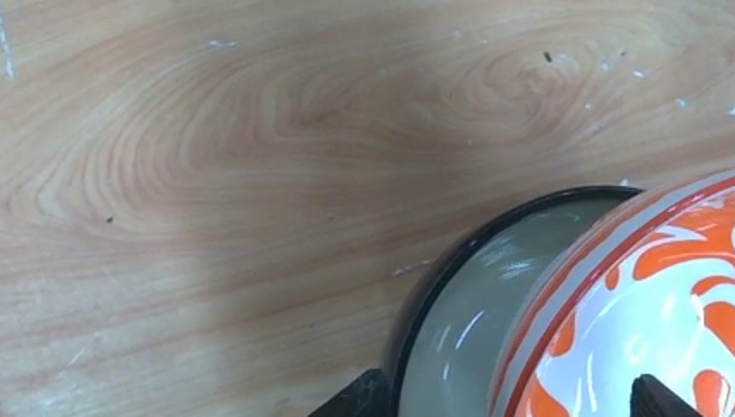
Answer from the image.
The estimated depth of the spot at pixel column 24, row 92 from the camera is 23 cm.
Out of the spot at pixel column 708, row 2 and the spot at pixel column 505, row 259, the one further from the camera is the spot at pixel column 708, row 2.
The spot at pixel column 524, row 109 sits 26 cm from the camera.
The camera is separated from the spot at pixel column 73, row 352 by 22 cm.
